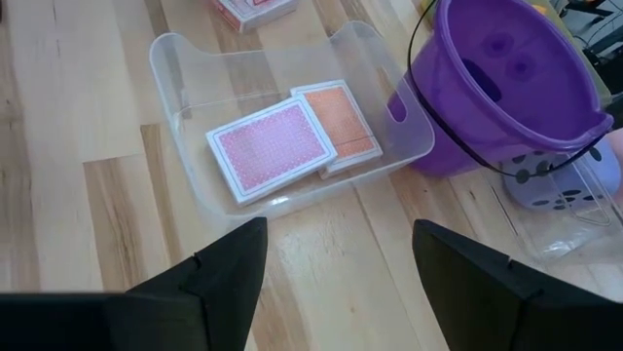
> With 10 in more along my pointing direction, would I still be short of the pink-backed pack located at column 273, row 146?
no
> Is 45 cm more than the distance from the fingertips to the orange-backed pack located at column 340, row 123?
yes
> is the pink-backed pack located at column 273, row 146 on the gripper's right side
no
